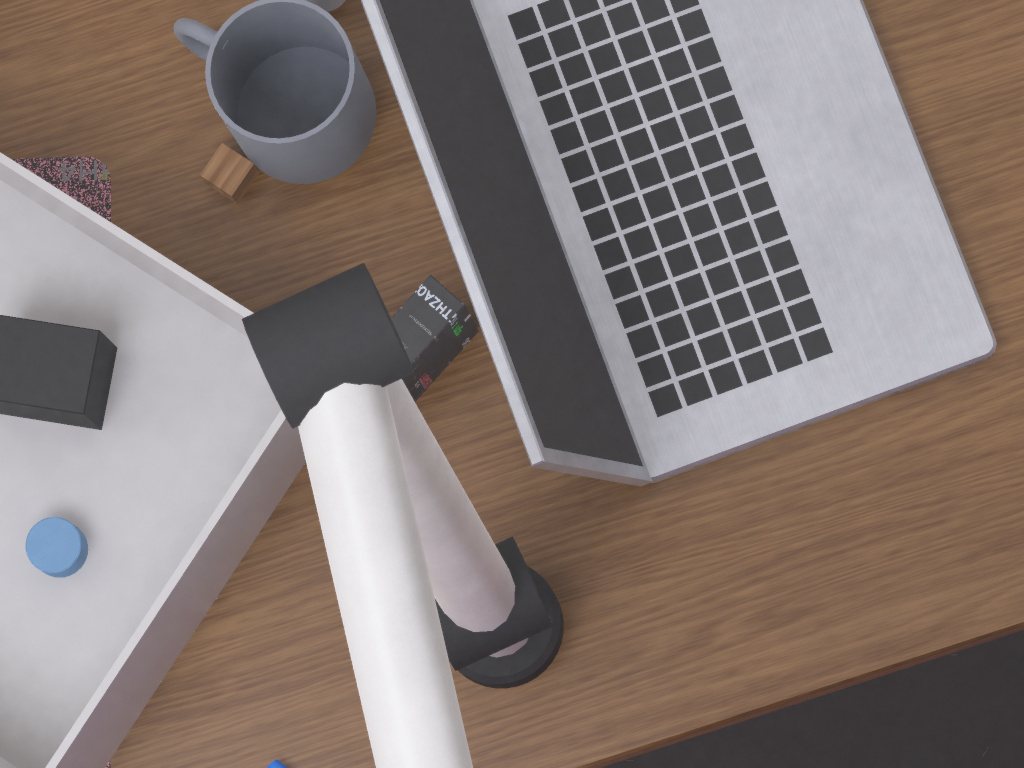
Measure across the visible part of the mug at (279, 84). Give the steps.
Actual size ≈ 8.8 cm
Opposite edges: (221, 117), (351, 46)
Apparent size = √((351 − 221)² + (117 − 46)²) = 148 px
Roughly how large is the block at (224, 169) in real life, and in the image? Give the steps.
Actual size ≈ 2.8 cm
Opposite edges: (210, 160), (249, 186)
Apparent size = √((249 − 210)² + (186 − 160)²) = 47 px
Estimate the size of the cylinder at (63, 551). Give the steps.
Actual size ≈ 3.7 cm
Opposite edges: (31, 530), (82, 564)
Apparent size = √((82 − 31)² + (564 − 530)²) = 61 px
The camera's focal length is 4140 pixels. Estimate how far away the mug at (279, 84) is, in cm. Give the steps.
Depth = focal length × actual size / apparent size = 4140 × 8.8 / 148 = 246.2 cm
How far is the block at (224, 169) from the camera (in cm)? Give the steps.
Depth = focal length × actual size / apparent size = 4140 × 2.8 / 47 = 246.6 cm
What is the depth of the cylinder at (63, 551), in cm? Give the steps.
Depth = focal length × actual size / apparent size = 4140 × 3.7 / 61 = 251.1 cm
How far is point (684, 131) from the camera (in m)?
2.48
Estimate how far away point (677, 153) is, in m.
2.48
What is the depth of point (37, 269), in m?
2.51
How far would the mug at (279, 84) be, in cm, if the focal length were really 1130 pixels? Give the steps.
Depth = focal length × actual size / apparent size = 1130 × 8.8 / 148 = 67.2 cm
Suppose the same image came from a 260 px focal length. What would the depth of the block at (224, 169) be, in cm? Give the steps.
Depth = focal length × actual size / apparent size = 260 × 2.8 / 47 = 15.5 cm
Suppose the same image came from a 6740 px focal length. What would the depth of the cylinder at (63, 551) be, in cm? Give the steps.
Depth = focal length × actual size / apparent size = 6740 × 3.7 / 61 = 408.8 cm
